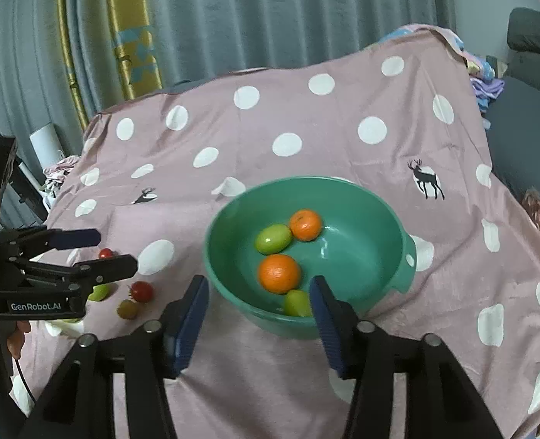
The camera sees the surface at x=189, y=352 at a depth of 0.075 meters.
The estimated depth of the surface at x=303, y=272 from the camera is 0.282 meters.
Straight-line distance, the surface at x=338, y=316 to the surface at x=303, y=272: 0.200 meters.
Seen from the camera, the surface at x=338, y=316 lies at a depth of 0.084 meters.
